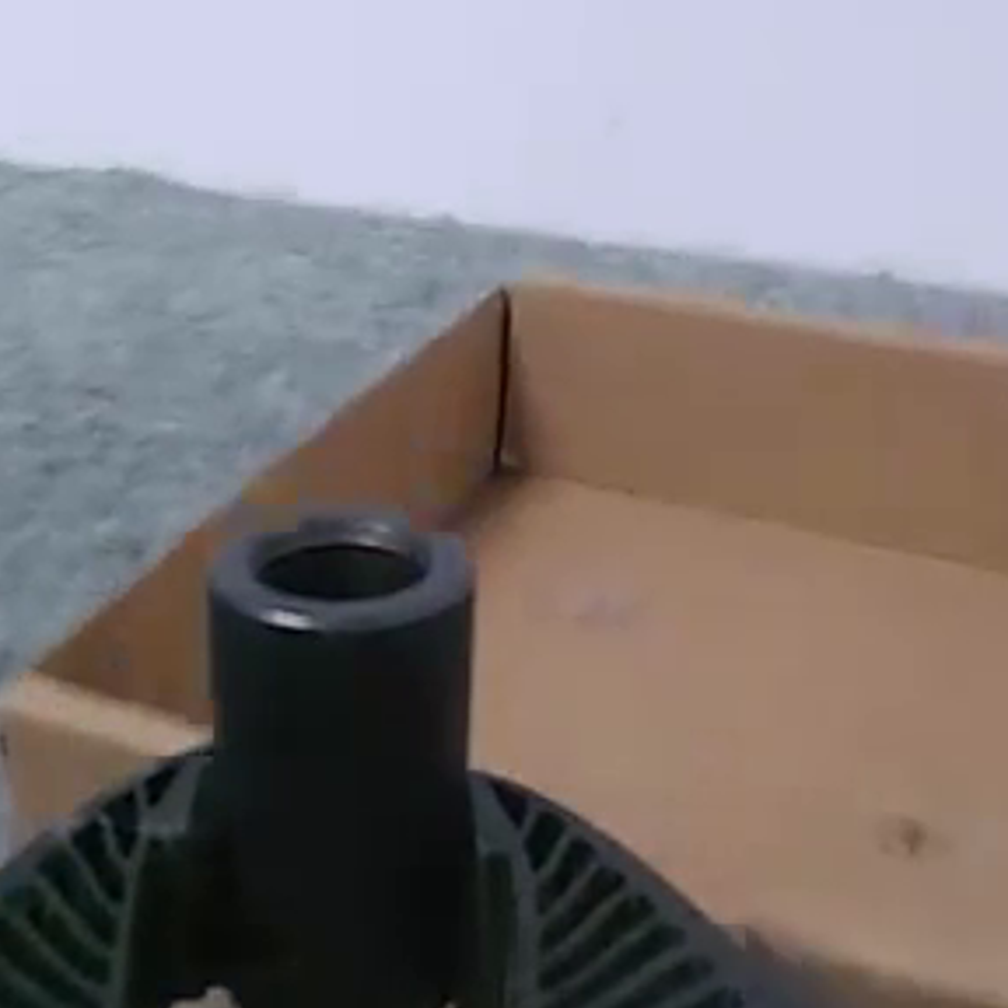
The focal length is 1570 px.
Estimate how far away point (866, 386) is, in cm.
30.1
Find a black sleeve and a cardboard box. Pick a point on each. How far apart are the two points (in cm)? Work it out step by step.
Black sleeve: pixel (344, 771), depth ≈ 11.3 cm
Cardboard box: pixel (936, 796), depth ≈ 25.4 cm
Gap in the image plane ≈ 9.1 cm
Depth gap = 25.4 − 11.3 = 14.1 cm
Distance = √(gap in the image plane² + depth gap²) = √(9.1² + 14.1²) = 16.8 cm
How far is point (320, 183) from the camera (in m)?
0.546
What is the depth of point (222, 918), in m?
0.123
